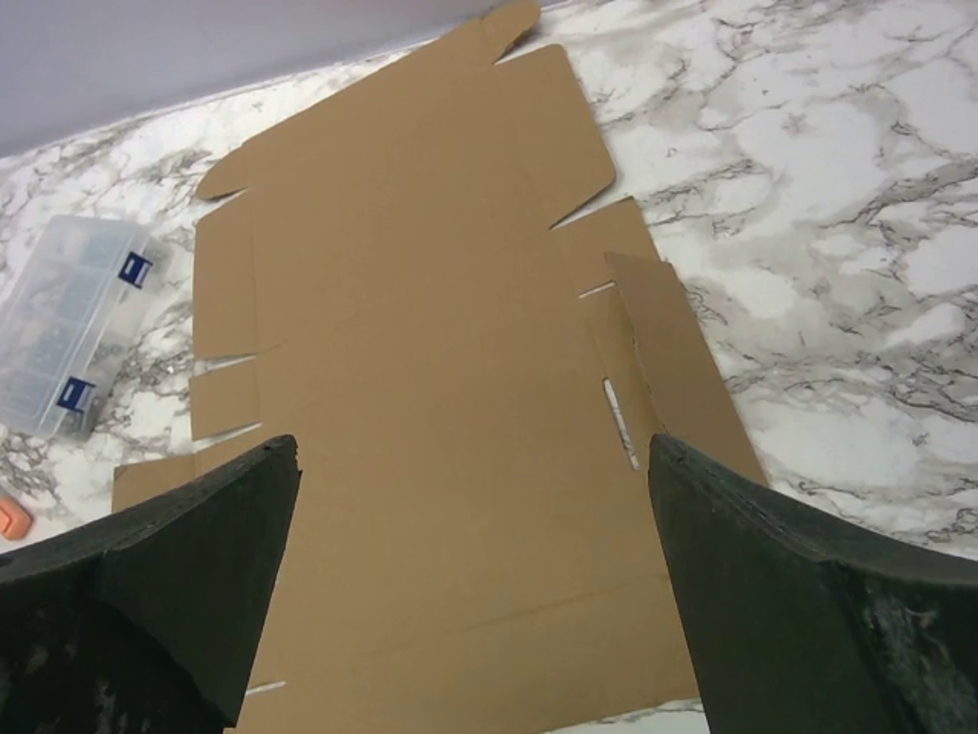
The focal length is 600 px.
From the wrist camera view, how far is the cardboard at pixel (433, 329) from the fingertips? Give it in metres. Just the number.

0.291

